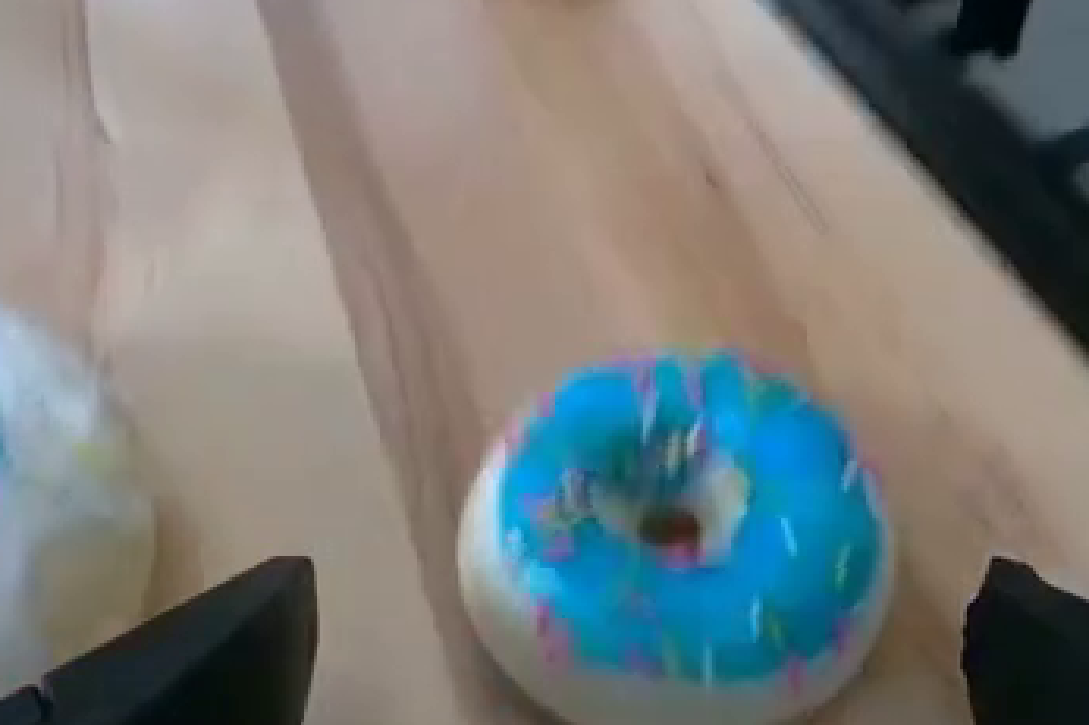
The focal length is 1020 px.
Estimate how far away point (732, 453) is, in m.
0.114
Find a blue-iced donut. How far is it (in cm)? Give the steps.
Pixel: (676, 528)
Edge pixels: (534, 410), (825, 701)
Apparent span = √((825 − 534)² + (701 − 410)²) = 412 px
True span ≈ 4.6 cm
Distance from the camera = focal length × true span ÷ apparent span = 1020 × 4.6 ÷ 412 = 11.4 cm
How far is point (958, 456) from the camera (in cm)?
13.6
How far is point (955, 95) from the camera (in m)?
0.185
